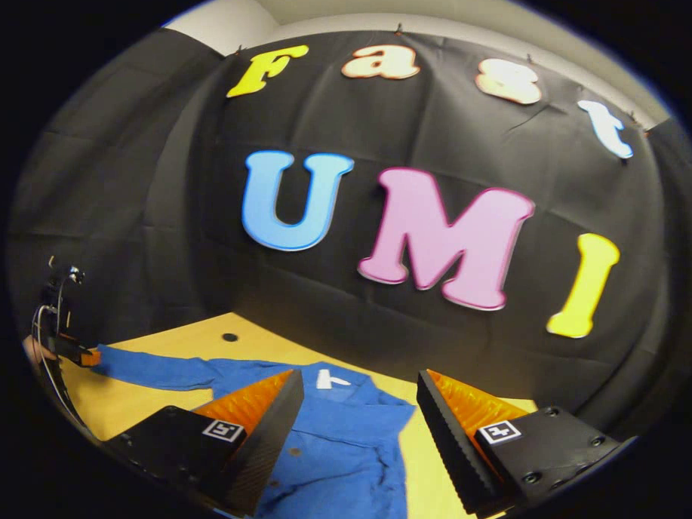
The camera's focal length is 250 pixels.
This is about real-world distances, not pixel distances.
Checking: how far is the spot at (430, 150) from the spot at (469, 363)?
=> 58.7 cm
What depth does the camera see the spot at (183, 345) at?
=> 48.9 cm
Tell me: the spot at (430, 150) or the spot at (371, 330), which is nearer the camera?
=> the spot at (430, 150)
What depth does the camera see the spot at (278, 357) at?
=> 57.8 cm
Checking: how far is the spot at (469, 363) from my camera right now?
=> 49.0 cm
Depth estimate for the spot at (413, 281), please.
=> 51.4 cm
